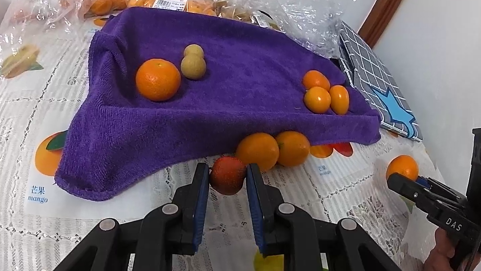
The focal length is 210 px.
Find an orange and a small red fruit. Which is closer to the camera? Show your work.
Orange: pixel (158, 79), depth ≈ 16.3 cm
Small red fruit: pixel (227, 175), depth ≈ 11.3 cm
Compare the depths: 11.3 < 16.3
Closer: small red fruit
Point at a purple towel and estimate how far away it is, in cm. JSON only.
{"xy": [122, 137], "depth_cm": 11.4}
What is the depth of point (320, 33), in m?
0.36
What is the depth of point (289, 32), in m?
0.34
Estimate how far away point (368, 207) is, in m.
0.17
